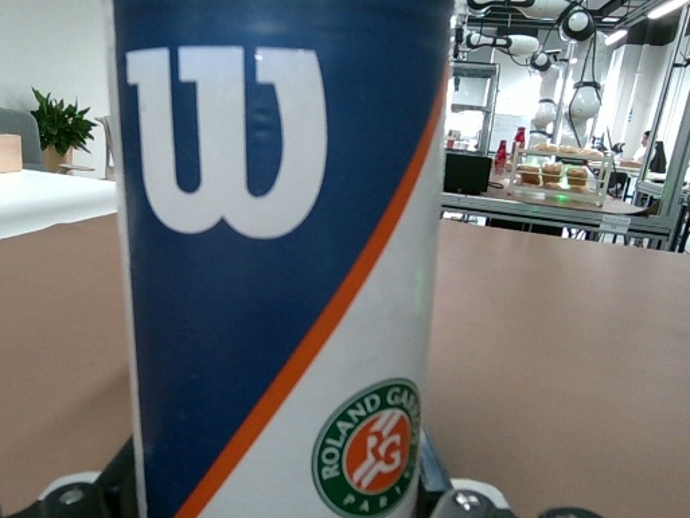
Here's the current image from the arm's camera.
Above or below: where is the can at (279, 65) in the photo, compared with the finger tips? above
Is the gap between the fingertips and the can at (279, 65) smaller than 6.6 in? yes
